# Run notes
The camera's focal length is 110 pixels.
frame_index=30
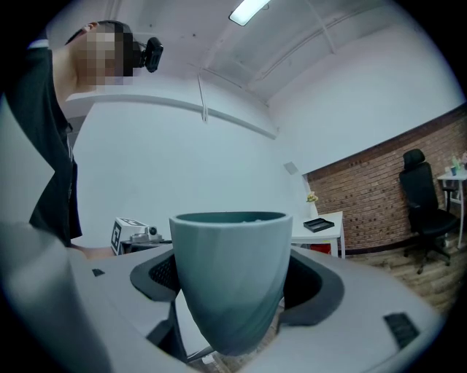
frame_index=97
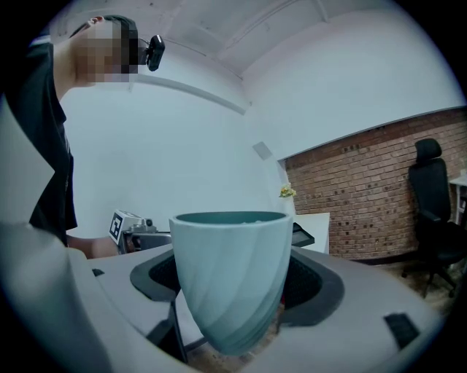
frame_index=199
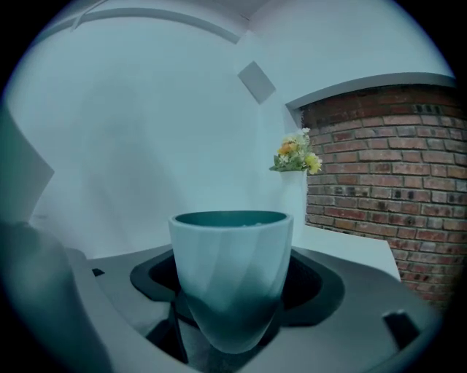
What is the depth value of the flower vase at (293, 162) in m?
0.280
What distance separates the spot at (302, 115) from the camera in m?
0.568
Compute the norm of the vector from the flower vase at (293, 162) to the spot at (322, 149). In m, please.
0.427
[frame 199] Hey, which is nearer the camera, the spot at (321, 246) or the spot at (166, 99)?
spot at (321, 246)
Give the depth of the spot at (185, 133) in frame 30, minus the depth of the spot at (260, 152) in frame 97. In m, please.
-0.439
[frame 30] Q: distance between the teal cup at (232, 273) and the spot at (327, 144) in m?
1.864
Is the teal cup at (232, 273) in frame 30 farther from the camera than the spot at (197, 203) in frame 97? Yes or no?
No
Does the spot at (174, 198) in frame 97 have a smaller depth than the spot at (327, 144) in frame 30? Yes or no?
Yes
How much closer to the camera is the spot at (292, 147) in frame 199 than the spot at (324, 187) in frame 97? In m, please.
0.723
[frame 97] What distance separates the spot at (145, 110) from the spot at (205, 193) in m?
0.731
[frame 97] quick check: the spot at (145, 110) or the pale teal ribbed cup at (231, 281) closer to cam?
pale teal ribbed cup at (231, 281)
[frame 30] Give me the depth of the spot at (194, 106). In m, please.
0.883
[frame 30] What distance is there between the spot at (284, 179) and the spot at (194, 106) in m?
1.410
